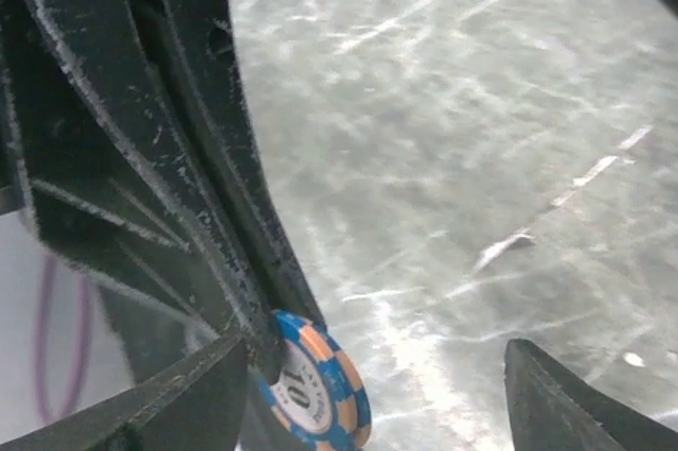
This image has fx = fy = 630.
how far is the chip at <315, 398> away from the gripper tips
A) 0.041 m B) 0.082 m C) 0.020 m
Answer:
C
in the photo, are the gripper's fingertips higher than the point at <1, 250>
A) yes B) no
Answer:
B
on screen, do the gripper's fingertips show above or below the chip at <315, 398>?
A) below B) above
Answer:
B
